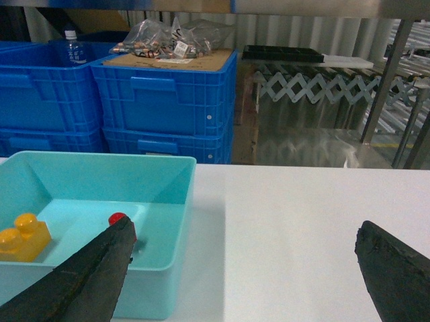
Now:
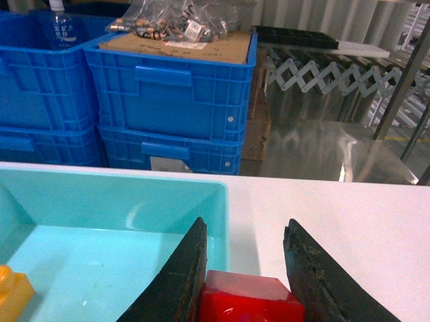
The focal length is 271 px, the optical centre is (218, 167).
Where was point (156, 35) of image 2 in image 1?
[150, 54]
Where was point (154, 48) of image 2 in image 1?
[148, 64]
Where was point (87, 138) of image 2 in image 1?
[94, 138]
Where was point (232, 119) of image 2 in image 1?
[210, 117]
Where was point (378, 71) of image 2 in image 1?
[361, 80]
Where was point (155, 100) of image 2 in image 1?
[147, 104]
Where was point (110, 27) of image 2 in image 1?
[113, 49]
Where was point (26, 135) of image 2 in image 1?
[45, 136]
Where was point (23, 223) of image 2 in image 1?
[43, 197]
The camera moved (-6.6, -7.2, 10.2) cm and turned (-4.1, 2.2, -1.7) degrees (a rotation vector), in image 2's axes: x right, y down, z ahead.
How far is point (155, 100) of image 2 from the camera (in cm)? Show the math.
Match in image 1: (147, 104)
Lens distortion: small
Corrected for the turn = (147, 104) rotated by (4.1, -2.2, 1.7) degrees = (136, 80)
Disparity in y = 80 - 100 = -20 px
Pixels from centre = 80 - 167 = -87 px
Depth = (focal length * move down - pixels from centre * move ahead) / disparity = (271 * (-7.2) - (-87) * 10.2) / (-20) = (-1951.2 - (-887.4)) / (-20) = -1063.8 / (-20) = 53.2 cm
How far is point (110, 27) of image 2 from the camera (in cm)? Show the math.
Match in image 1: (113, 49)
Lens distortion: small
Corrected for the turn = (113, 49) rotated by (4.1, -2.2, 1.7) degrees = (101, 20)
Disparity in x = 101 - 110 = -9 px, too small to triangulate
Estimated depth ≈ 64.9 cm
